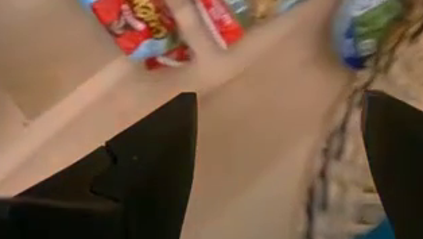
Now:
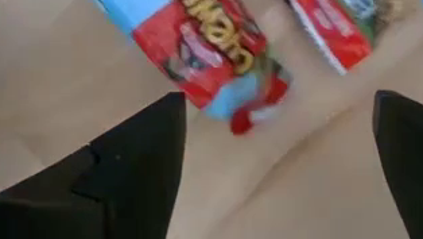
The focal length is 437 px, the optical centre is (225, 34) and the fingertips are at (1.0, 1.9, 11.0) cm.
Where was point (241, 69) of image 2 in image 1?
[157, 35]
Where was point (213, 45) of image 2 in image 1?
[141, 18]
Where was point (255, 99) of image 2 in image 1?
[164, 54]
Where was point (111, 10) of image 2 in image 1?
out of view
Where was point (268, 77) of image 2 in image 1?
[177, 47]
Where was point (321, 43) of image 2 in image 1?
[213, 29]
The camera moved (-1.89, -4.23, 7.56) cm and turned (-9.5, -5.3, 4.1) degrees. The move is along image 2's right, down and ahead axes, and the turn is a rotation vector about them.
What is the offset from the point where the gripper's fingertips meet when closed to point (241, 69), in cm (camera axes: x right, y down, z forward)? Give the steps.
In image 1: (157, 35)
Lens distortion: small
With the camera's turn undone = (157, 35) rotated by (9.5, 5.3, -4.1) degrees = (195, -34)
Parallax in y = -34 − 69 = -103 px
Pixels from centre = -34 − 34 = -68 px
Depth = (focal length × move down − pixels from centre × move ahead) ÷ parallax = (437 × (-4.23) − (-68) × 7.56) ÷ (-103) = (-1848.51 − (-514.08)) ÷ (-103) = -1334.43 ÷ (-103) = 13.0 cm
Right of the camera = (x − centre x) × depth ÷ focal length = (241 − 225) × 13.0 ÷ 437 = 0.5 cm
Down from the camera = (y − centre y) × depth ÷ focal length = (69 − 34) × 13.0 ÷ 437 = 1.0 cm
From the fingertips = (right, down, depth) − fingertips = (0.5, 1.0, 13.0) − (1.0, 1.9, 11.0) = (-0.5, -0.9, 2.0) cm
If I closed now, would that point be between the fingertips? no
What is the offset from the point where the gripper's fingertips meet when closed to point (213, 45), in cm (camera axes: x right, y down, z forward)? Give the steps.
In image 1: (141, 18)
Lens distortion: small
With the camera's turn undone = (141, 18) rotated by (9.5, 5.3, -4.1) degrees = (178, -50)
Parallax in y = -50 − 45 = -95 px
Pixels from centre = -50 − 34 = -84 px
Depth = (focal length × move down − pixels from centre × move ahead) ÷ parallax = (437 × (-4.23) − (-84) × 7.56) ÷ (-95) = (-1848.51 − (-635.04)) ÷ (-95) = -1213.47 ÷ (-95) = 12.8 cm
Right of the camera = (x − centre x) × depth ÷ focal length = (213 − 225) × 12.8 ÷ 437 = -0.4 cm
Down from the camera = (y − centre y) × depth ÷ focal length = (45 − 34) × 12.8 ÷ 437 = 0.3 cm
From the fingertips = (right, down, depth) − fingertips = (-0.4, 0.3, 12.8) − (1.0, 1.9, 11.0) = (-1.4, -1.6, 1.8) cm
If I closed now, would that point be between the fingertips? no
